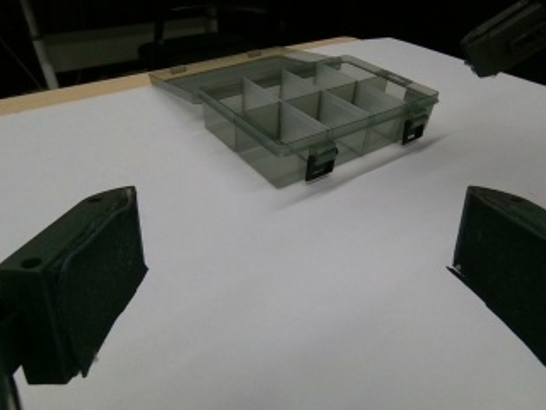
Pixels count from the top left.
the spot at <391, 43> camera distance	641 mm
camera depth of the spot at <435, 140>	368 mm
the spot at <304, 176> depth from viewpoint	305 mm
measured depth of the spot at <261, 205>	279 mm
